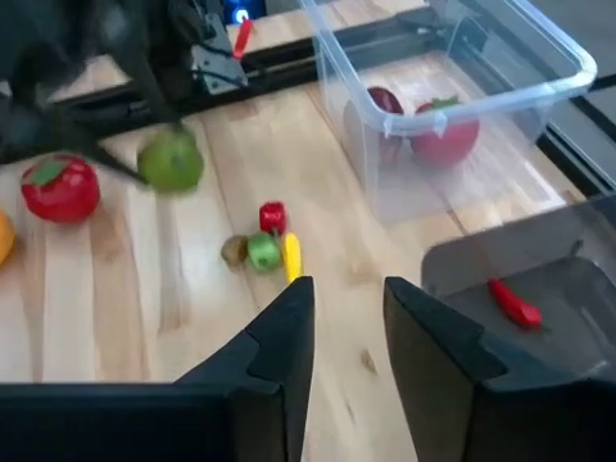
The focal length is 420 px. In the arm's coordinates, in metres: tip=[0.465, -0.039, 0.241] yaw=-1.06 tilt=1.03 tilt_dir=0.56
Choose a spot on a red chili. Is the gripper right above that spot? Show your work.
Red chili: at (524, 315)
Spot straight below the gripper: below the image
Gap right in the image ≈ 0.140 m
Gap up in the image ≈ 0.102 m
Image right, in the arm's axes = (cos(yaw), sin(yaw)) = (cos(-1.06), sin(-1.06)) = (0.489, -0.872)
Image up, in the arm's axes = (-sin(yaw), cos(yaw)) = (0.872, 0.489)
Move = gap right × image right + gap up × image up = 0.140 × (0.489, -0.872) + 0.102 × (0.872, 0.489) = (0.157, -0.072) m
Goal = tip + move = (0.465, -0.039) + (0.157, -0.072) = (0.622, -0.111) m
Distance to move = √(0.157² + (-0.072)²) = 0.173 m
Lined up (within 0.02 m)? 0.173 ≥ 0.02, so no
